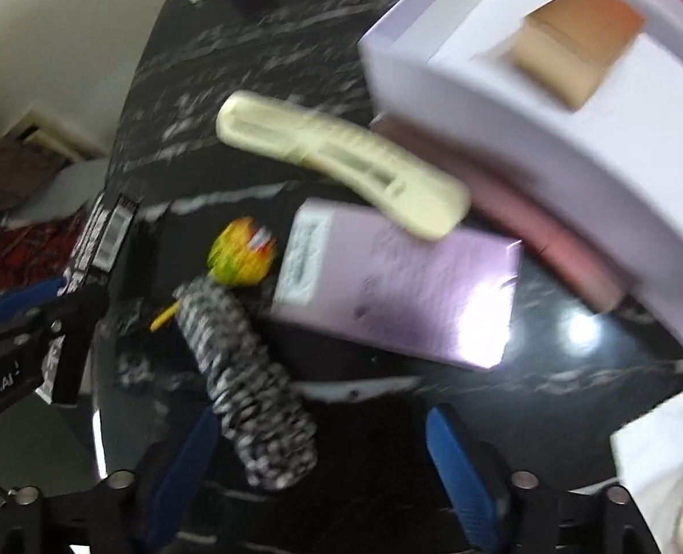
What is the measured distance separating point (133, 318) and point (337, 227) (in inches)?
4.92

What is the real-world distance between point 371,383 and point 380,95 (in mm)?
125

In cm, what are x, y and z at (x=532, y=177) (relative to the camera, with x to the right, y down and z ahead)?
(7.5, -4.1, 12.2)

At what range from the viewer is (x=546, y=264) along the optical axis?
0.14 meters

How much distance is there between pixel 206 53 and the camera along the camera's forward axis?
0.21 metres

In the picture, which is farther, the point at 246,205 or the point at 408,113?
the point at 246,205

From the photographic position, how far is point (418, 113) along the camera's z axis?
139 mm

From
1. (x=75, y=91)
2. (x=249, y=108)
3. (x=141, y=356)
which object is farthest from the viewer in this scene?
(x=75, y=91)

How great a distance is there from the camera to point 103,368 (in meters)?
0.17

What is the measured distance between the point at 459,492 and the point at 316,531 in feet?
0.30

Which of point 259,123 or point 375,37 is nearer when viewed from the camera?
point 375,37

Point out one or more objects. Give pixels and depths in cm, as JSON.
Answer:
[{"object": "lilac carton", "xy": [398, 287], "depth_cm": 13.1}, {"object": "black-and-white checked scrunchie", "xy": [243, 372], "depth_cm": 13.0}]

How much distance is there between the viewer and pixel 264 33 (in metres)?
0.20

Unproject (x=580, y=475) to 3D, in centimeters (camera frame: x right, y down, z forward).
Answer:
(11.0, 8.5, 11.3)

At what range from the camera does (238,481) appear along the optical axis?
0.14 metres

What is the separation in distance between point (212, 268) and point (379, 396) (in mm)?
90

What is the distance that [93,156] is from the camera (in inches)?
25.94

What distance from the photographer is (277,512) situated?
0.445 feet
